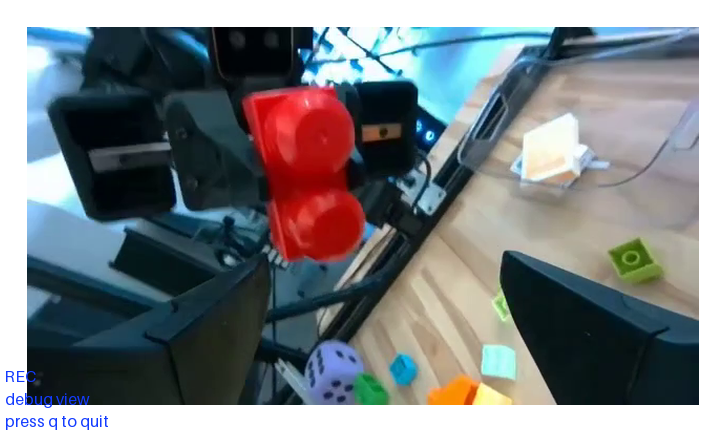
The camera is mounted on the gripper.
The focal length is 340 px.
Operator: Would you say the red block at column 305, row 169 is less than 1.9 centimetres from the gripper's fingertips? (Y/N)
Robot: N
